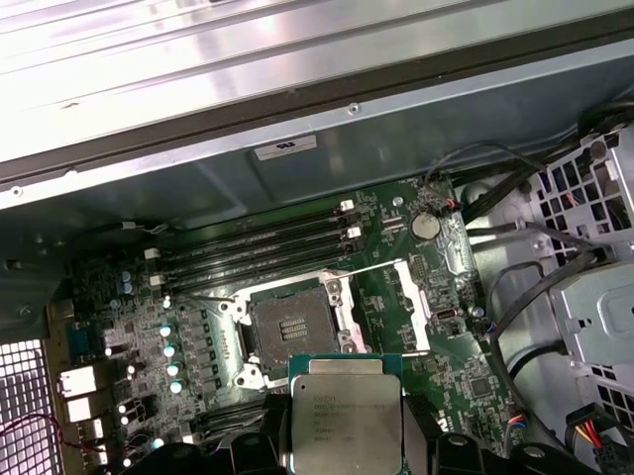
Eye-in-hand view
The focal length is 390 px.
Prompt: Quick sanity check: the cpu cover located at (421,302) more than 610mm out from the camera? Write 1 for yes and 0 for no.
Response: 0

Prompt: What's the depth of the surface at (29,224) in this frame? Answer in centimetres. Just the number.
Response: 21.5

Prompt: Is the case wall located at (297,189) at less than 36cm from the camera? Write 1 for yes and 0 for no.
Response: 1

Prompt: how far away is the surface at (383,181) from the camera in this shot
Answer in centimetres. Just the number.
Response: 30.0

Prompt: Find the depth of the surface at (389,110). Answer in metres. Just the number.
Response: 0.154

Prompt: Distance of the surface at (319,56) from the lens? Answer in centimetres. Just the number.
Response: 34.4

